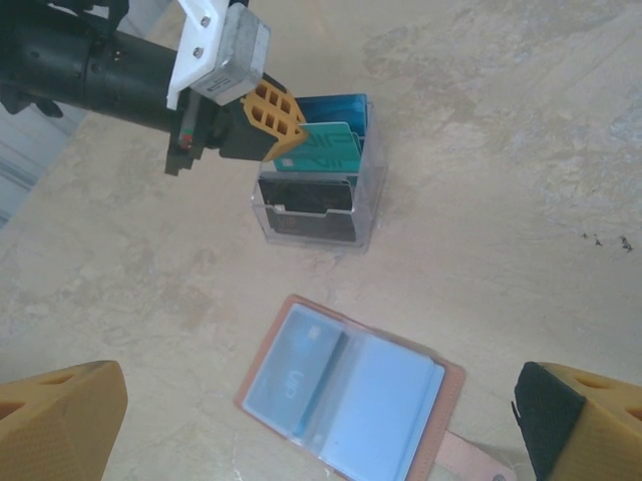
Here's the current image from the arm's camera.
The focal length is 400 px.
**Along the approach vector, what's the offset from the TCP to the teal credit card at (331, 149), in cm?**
The teal credit card at (331, 149): 26.7 centimetres.

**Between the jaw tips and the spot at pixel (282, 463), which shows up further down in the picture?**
The spot at pixel (282, 463) is further down in the picture.

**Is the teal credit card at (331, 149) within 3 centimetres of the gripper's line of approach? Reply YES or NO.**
YES

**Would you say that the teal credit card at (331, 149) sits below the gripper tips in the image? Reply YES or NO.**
NO.

